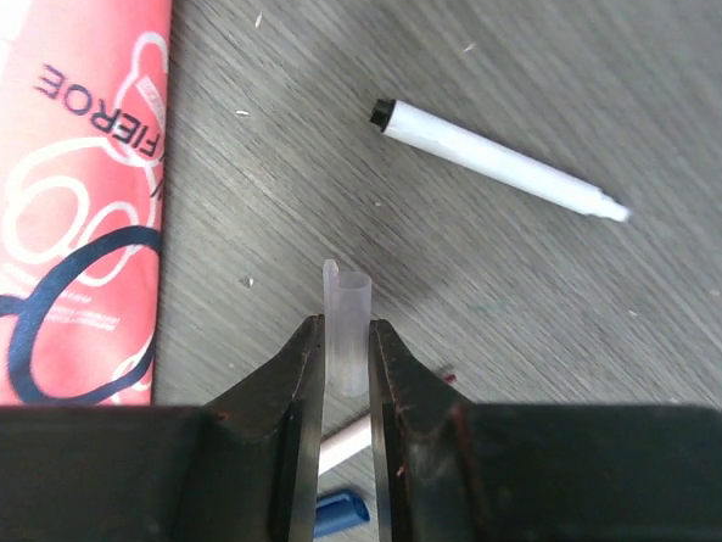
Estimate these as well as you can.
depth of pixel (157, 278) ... 153 millimetres
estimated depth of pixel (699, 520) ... 30 millimetres
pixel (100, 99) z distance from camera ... 114 millimetres
